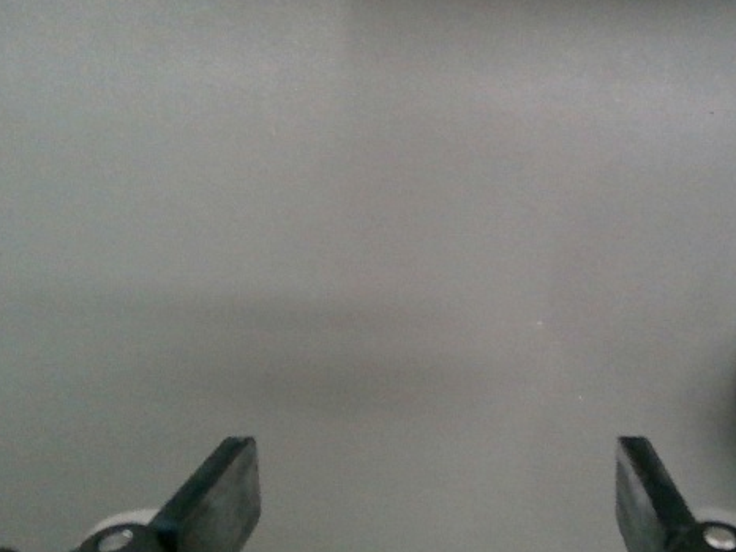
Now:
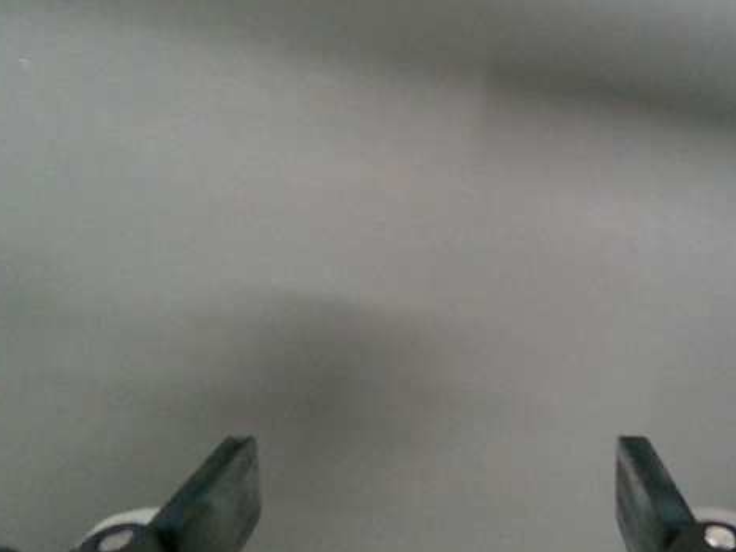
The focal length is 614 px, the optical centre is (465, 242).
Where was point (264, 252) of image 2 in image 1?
[151, 164]
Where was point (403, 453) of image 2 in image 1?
[317, 345]
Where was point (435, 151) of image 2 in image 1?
[307, 41]
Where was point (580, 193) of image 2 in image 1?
[457, 68]
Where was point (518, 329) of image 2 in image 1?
[413, 212]
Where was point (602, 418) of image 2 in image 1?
[504, 288]
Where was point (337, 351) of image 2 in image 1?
[238, 255]
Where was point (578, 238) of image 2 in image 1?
[461, 113]
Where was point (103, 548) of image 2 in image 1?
on the gripper
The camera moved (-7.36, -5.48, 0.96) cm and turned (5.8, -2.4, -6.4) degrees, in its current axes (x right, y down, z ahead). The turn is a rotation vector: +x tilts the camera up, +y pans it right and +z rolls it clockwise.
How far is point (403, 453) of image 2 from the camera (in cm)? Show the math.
Match in image 1: (317, 345)
Lens distortion: small
Corrected for the turn = (317, 345) rotated by (-5.8, 2.4, 6.4) degrees = (327, 393)
Shift in x = 327 - 403 = -76 px
Pixels from centre = 327 - 465 = -138 px
Depth = (focal length × move right - pixels from centre × move ahead) / shift = (614 × (-7.36) - (-138) × 0.96) / (-76) = (-4519.04 - (-132.48)) / (-76) = -4386.56 / (-76) = 57.7 cm
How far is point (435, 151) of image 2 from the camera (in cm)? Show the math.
Match in image 1: (307, 41)
Lens distortion: small
Corrected for the turn = (307, 41) rotated by (-5.8, 2.4, 6.4) degrees = (357, 95)
Shift in x = 357 - 435 = -78 px
Pixels from centre = 357 - 465 = -108 px
Depth = (focal length × move right - pixels from centre × move ahead) / shift = (614 × (-7.36) - (-108) × 0.96) / (-78) = (-4519.04 - (-103.68)) / (-78) = -4415.36 / (-78) = 56.6 cm
